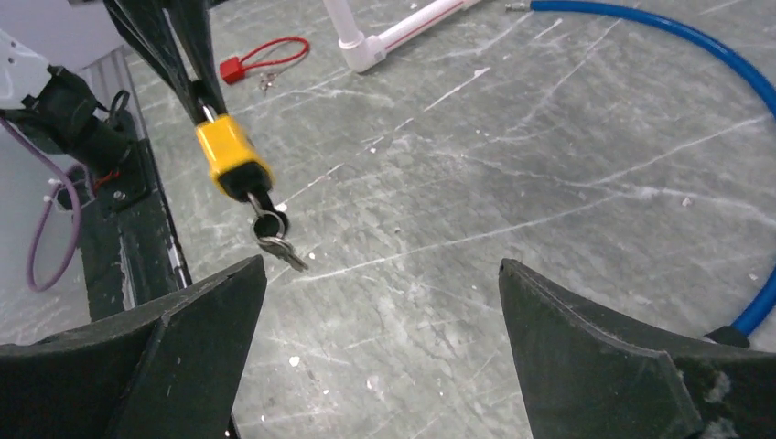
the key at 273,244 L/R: left
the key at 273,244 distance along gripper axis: 5.7 cm
